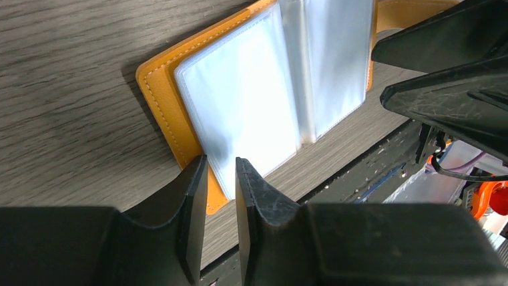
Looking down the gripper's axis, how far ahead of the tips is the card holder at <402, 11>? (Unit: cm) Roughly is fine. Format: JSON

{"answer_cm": 9}

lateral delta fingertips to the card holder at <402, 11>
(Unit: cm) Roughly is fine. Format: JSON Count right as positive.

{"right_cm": 12}

